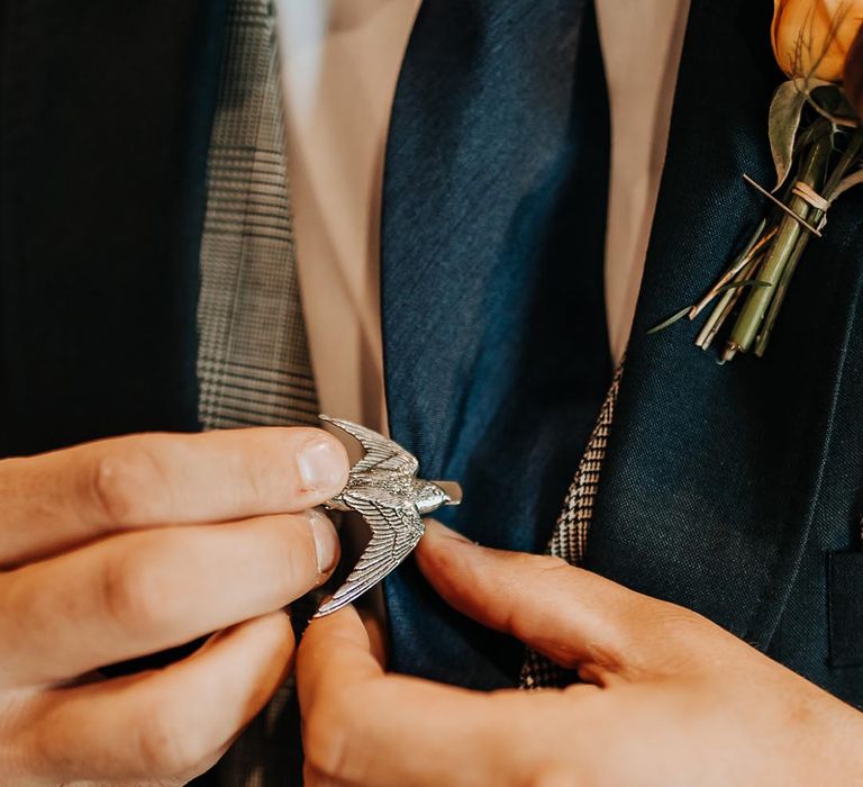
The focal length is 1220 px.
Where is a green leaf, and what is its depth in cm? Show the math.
Pixel: (784, 126)
Opposite edges: (778, 188), (790, 80)
Apparent span = sqrt((790 - 778)^2 + (188 - 80)^2) = 109 px
True span: about 2.5 cm
Depth = focal length * true span / apparent span = 1220 * 2.5 / 109 = 28.0 cm
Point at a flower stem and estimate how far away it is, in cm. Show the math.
Pixel: (778, 254)
Opposite edges: (733, 355), (827, 137)
Apparent span = sqrt((827 - 733)^2 + (355 - 137)^2) = 237 px
True span: about 5.6 cm
Depth = focal length * true span / apparent span = 1220 * 5.6 / 237 = 28.8 cm
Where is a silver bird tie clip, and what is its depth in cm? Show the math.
Pixel: (384, 509)
Opposite edges: (355, 599), (398, 444)
Apparent span = sqrt((398 - 355)^2 + (599 - 444)^2) = 161 px
True span: about 3.9 cm
Depth = focal length * true span / apparent span = 1220 * 3.9 / 161 = 29.6 cm
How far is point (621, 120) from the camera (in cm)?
33.1
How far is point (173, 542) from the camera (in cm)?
26.5
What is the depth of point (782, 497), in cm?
28.8
